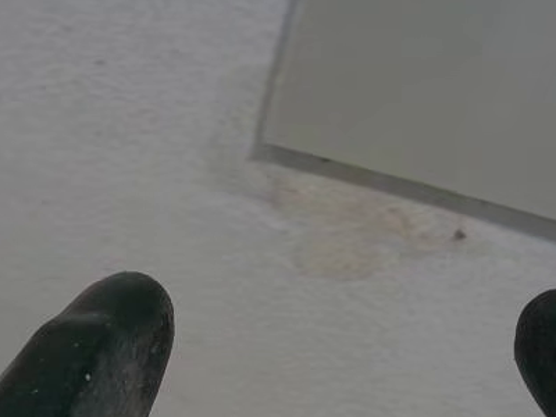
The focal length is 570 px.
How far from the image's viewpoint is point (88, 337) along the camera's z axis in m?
0.075

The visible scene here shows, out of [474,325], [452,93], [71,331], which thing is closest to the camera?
[71,331]

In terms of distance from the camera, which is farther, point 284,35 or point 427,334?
point 427,334

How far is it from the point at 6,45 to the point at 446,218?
7.42 inches

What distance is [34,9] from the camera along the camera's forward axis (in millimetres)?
225

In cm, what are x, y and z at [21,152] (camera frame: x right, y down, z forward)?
(-10.9, -2.3, 25.0)

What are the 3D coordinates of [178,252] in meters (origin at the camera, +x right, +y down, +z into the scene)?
(-0.045, 0.020, 0.258)

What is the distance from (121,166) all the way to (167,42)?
0.056 meters

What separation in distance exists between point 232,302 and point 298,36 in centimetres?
12.2

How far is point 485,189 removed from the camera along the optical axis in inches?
8.80

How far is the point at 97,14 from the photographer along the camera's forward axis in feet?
0.727

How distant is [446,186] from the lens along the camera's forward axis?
226 mm

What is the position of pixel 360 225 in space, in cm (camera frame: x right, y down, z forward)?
(3.6, 0.8, 24.0)

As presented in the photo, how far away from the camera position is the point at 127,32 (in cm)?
22.3

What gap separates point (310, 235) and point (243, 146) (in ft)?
0.156

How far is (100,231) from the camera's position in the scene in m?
0.260

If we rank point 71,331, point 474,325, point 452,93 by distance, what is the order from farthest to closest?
point 474,325 > point 452,93 > point 71,331

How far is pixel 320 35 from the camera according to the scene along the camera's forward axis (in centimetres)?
21.1

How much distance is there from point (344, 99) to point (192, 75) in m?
0.059

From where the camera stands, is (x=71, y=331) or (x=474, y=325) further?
(x=474, y=325)

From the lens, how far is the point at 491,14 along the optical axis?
0.649 ft

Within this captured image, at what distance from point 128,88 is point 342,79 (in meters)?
0.084
